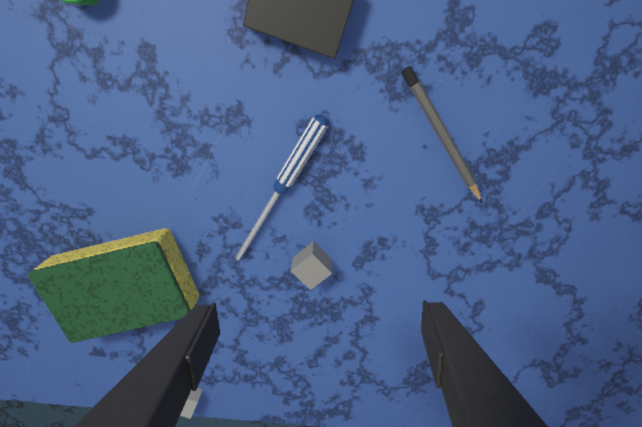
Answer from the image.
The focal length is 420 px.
Question: How much do the fingers need to go left or right to get in line with the pencil @ (x=441, y=130), in centimetres?
Answer: right: 8.2

Question: Hey, is the hand aimed at the point at (x=254, y=255) to within about 5 cm? Return a boolean.
Answer: false

Question: How should I move — left/right, up/down — so the gripper aims at the screwdriver @ (x=291, y=170), in centimetres?
Answer: left: 3.1, then up: 0.5

